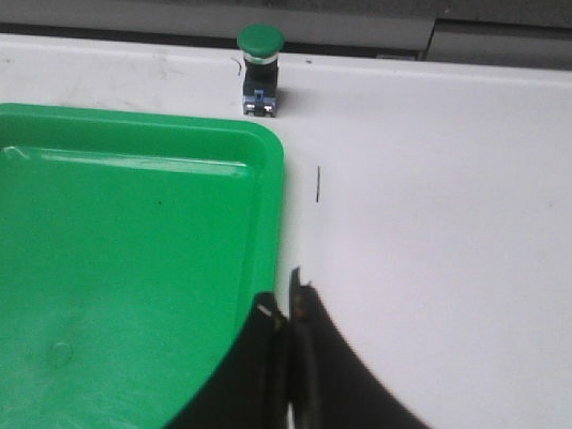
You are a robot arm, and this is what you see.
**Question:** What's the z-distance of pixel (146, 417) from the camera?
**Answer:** 12.8 inches

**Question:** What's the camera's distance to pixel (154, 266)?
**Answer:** 15.0 inches

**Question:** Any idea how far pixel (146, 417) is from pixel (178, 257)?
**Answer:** 4.3 inches

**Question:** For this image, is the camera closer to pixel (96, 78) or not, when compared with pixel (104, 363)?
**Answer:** no

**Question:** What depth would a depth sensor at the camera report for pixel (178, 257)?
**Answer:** 15.2 inches

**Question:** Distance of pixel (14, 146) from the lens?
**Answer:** 17.1 inches

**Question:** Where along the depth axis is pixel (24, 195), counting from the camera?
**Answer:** 16.1 inches

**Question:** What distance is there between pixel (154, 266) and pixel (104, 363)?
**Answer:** 2.8 inches

